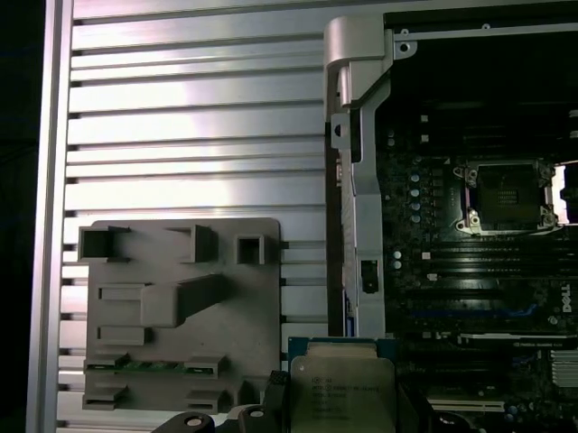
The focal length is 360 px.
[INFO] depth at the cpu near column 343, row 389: 14 cm
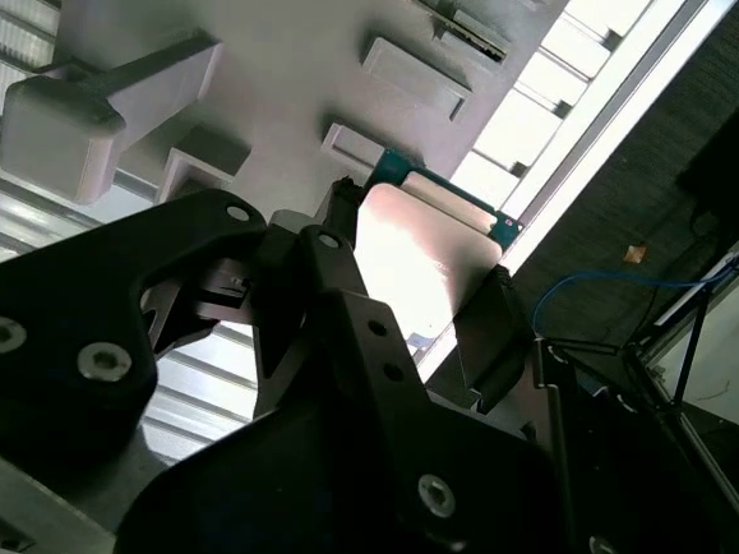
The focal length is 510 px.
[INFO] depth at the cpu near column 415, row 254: 15 cm
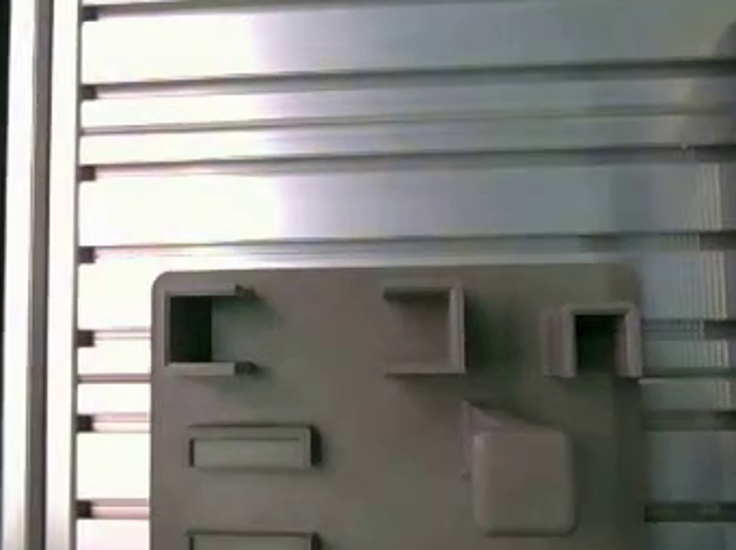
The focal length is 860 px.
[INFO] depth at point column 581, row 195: 40 cm
